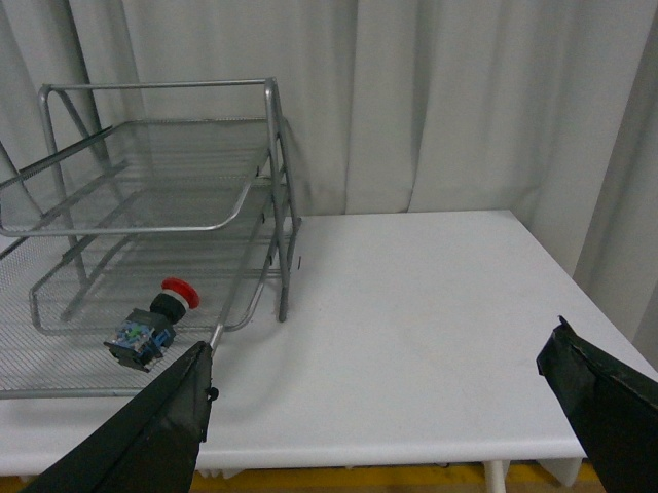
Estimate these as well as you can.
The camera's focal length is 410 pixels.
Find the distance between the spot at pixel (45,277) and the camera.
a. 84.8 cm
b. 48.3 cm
b. 48.3 cm
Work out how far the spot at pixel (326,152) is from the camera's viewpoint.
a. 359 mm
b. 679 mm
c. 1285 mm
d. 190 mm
b. 679 mm
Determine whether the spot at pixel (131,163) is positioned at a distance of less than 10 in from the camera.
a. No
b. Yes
a. No
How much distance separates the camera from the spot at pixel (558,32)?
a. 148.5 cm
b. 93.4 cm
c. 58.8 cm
c. 58.8 cm
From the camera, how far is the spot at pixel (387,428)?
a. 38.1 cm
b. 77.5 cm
a. 38.1 cm
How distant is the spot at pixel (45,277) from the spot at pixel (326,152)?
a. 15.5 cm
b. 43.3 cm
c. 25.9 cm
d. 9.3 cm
b. 43.3 cm
